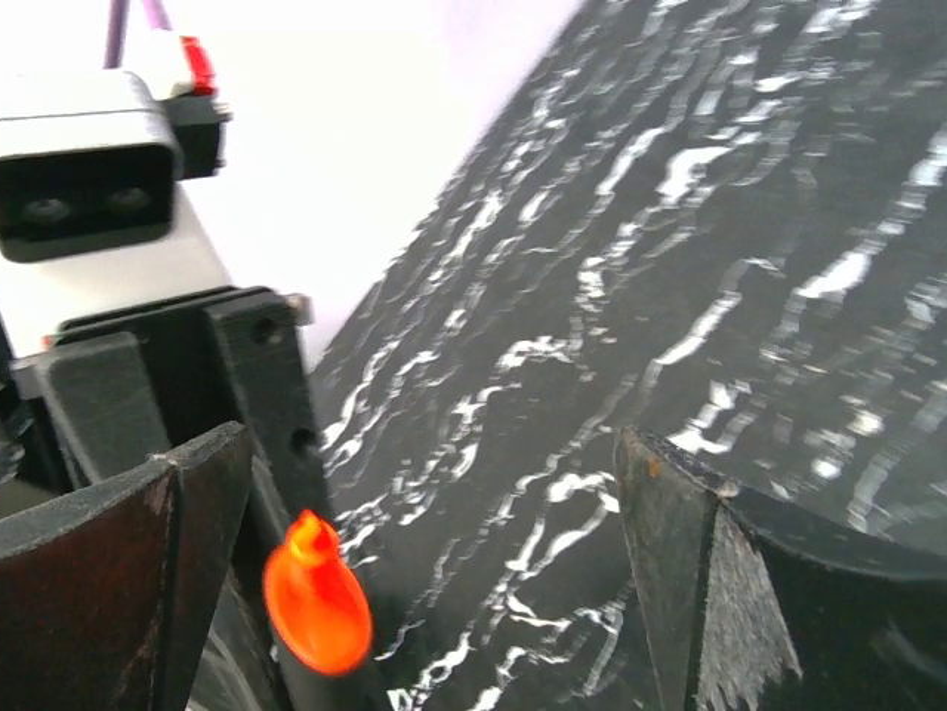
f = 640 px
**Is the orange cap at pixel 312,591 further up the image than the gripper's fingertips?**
No

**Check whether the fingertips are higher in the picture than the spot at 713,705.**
Yes

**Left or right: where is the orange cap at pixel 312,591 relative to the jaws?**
Left

